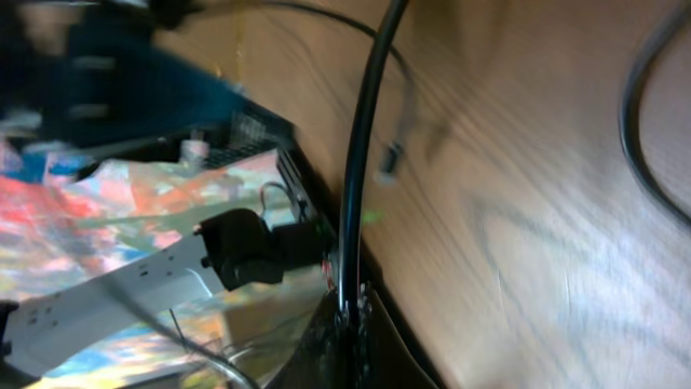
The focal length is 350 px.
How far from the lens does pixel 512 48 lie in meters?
0.235

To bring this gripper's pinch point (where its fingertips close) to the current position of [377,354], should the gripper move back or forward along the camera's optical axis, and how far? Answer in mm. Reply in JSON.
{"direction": "back", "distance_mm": 29}

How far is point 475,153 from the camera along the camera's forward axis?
272mm

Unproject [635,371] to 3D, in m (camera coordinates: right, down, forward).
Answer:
(0.163, 0.099, 0.194)

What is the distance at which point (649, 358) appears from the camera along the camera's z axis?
18.7 centimetres

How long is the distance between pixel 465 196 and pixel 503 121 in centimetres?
6.7

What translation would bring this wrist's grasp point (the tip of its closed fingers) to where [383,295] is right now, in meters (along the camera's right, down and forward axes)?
(0.048, 0.084, 0.311)

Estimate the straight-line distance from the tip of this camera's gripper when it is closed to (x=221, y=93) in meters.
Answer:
0.120

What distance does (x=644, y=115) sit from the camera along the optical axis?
17.7cm

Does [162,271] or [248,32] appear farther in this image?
[248,32]

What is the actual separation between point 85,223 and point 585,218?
1168 mm

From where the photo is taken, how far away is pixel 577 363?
220 mm

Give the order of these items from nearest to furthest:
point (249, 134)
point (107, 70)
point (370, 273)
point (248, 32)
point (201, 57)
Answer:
point (107, 70), point (249, 134), point (370, 273), point (248, 32), point (201, 57)

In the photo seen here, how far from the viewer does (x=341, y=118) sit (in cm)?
44.6

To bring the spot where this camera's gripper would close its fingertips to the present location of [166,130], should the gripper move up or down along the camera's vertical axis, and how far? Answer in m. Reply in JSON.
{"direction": "up", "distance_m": 0.064}

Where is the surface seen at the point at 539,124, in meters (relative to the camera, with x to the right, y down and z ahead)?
(0.127, -0.044, 0.225)

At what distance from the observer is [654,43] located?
6.73 inches

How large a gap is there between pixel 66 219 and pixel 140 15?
99.9 centimetres

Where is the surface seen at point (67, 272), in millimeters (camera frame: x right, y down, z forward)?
(-825, 239, 1042)

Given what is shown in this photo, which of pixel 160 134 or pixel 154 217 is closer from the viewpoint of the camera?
pixel 160 134

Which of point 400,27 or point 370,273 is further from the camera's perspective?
point 370,273

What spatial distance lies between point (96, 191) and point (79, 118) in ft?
3.173

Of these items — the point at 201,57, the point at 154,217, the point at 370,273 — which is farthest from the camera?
the point at 154,217

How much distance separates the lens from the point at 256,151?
0.877ft

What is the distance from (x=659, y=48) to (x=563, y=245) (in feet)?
0.383

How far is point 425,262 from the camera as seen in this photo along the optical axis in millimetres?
337

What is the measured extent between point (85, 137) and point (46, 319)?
29.0cm
